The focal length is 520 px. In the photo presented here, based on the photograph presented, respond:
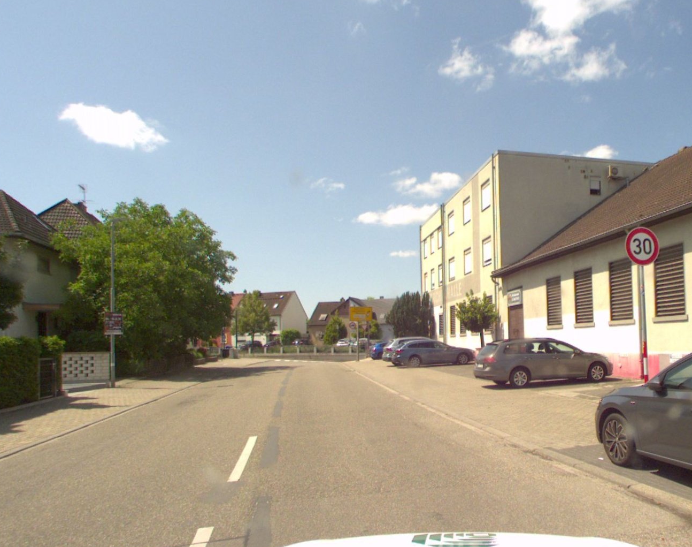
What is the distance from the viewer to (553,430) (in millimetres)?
7818

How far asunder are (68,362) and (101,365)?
1.11m

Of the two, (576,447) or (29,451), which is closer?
(576,447)

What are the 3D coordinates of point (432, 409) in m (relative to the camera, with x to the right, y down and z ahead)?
(2.02, 3.04, 11.41)

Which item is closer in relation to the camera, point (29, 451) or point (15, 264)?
point (29, 451)

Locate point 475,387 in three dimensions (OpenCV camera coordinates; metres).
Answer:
(4.08, 3.46, 15.33)

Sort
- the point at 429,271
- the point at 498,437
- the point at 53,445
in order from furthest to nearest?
the point at 429,271
the point at 53,445
the point at 498,437

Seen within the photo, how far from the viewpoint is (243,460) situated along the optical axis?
6998 mm

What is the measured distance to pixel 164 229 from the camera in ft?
93.8

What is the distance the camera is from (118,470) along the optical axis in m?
7.05

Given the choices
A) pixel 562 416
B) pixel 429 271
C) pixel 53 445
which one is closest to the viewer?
pixel 562 416

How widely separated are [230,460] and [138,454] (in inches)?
72.8

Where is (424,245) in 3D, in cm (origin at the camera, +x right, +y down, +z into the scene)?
(727, -240, 4544)

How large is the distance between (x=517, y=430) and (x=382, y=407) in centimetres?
439

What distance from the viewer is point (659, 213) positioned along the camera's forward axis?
13.5 meters

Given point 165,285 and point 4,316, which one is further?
point 165,285

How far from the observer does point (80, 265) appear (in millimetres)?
34766

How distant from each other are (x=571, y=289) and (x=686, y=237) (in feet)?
21.1

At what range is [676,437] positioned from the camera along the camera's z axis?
451 centimetres

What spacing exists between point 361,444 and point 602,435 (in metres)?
3.42

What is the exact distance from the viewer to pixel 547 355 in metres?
14.8

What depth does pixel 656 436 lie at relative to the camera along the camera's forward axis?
480cm

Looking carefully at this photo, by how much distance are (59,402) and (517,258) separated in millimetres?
21038
